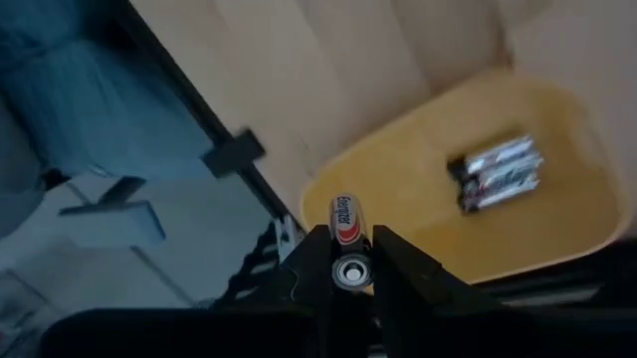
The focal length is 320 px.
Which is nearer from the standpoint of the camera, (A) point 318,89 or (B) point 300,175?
(A) point 318,89

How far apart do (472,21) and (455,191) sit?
0.360 feet

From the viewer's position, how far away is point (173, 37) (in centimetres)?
23.2

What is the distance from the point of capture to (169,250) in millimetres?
1642

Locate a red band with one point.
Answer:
[347,228]

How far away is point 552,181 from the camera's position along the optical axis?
0.653 ft

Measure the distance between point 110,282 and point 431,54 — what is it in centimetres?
254.5

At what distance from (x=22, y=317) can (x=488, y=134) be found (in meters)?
3.376

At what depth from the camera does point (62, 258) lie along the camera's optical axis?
7.012ft

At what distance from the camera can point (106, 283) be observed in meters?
2.158

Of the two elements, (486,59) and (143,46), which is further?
(143,46)

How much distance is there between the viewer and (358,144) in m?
0.203

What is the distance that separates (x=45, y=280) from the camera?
241.5cm

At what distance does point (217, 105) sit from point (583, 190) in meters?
0.249

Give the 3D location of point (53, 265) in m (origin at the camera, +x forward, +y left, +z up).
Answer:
(2.235, 1.875, -0.586)

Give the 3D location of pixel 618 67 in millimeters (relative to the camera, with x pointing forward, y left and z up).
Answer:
(166, -154, 59)

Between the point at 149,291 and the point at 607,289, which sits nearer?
the point at 607,289

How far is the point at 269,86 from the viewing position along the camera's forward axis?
9.12 inches
